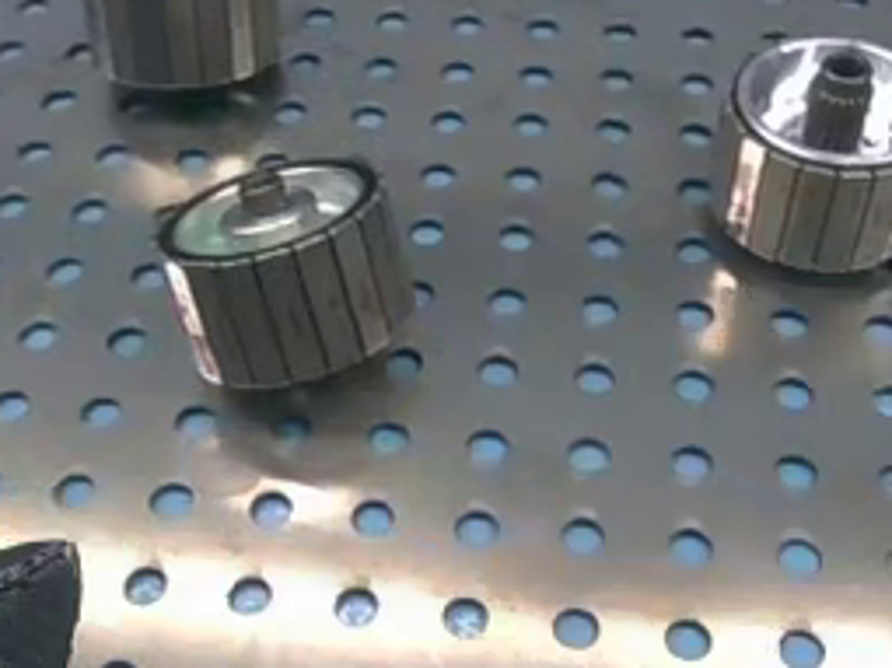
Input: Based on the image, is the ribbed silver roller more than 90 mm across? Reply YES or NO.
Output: NO
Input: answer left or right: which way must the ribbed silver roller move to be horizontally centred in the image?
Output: right
